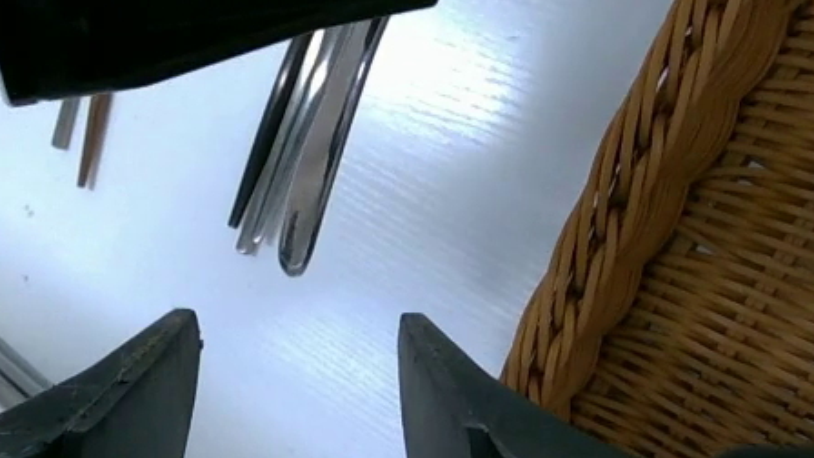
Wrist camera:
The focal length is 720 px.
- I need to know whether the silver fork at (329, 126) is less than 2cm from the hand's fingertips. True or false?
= False.
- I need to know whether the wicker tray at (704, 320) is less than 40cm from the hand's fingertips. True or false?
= True.
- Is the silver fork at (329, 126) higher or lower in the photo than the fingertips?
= Higher.
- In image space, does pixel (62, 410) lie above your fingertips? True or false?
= False.
